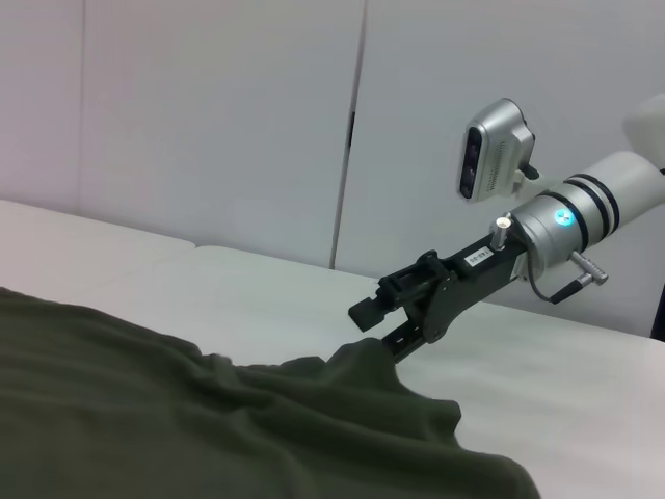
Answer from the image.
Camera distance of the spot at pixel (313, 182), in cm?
~82.3 cm.
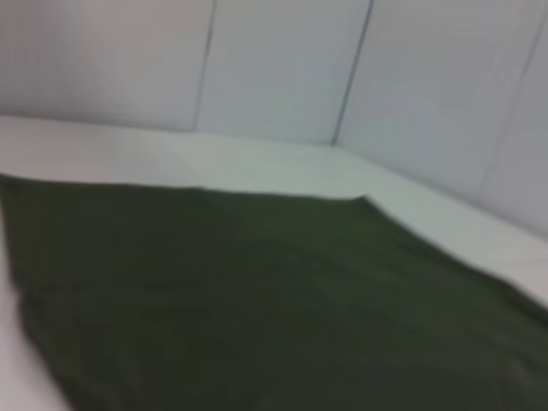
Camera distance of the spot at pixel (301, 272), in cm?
~52.2 cm.
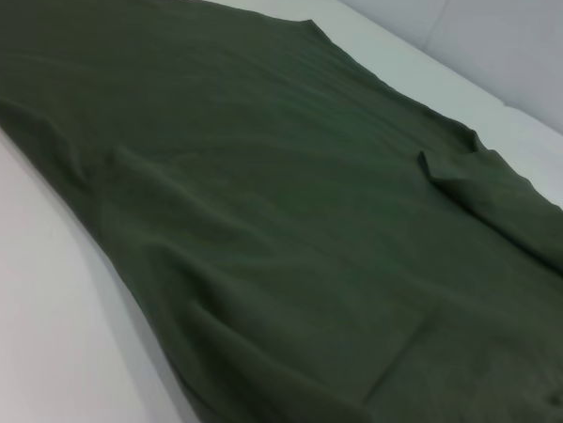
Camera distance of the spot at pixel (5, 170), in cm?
~31.0 cm.
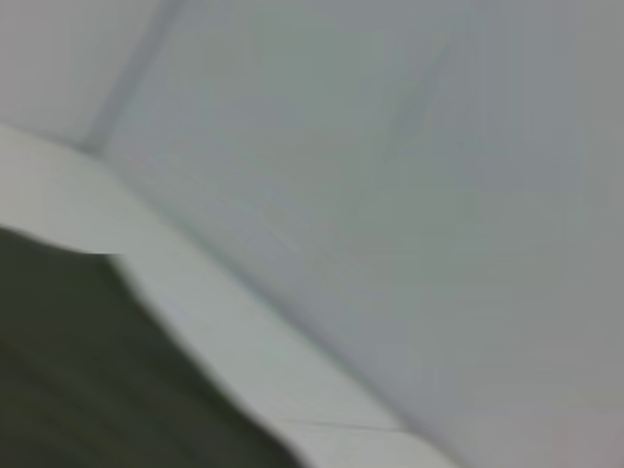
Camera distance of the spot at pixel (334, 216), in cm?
~106.0 cm.
